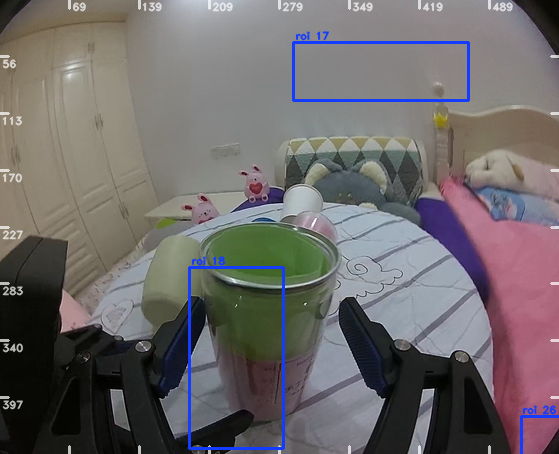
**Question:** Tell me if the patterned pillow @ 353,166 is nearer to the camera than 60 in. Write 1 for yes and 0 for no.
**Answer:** 1

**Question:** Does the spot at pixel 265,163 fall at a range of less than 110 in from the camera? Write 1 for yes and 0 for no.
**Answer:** 1

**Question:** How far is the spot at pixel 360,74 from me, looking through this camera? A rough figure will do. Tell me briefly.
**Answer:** 35 in from the camera.

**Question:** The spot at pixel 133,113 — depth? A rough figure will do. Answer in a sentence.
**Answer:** The camera is 60 in from the spot at pixel 133,113.

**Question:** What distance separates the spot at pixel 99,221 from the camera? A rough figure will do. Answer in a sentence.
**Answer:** It's about 55 in away.

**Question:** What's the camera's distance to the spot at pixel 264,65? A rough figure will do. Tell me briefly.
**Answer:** 41 in.

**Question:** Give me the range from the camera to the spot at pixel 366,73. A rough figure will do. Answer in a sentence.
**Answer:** I'd estimate 35 in.

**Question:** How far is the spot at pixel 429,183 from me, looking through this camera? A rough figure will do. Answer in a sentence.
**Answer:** It's about 37 in away.

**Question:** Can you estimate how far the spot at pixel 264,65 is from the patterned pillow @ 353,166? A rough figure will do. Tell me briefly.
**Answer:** About 30 in apart.

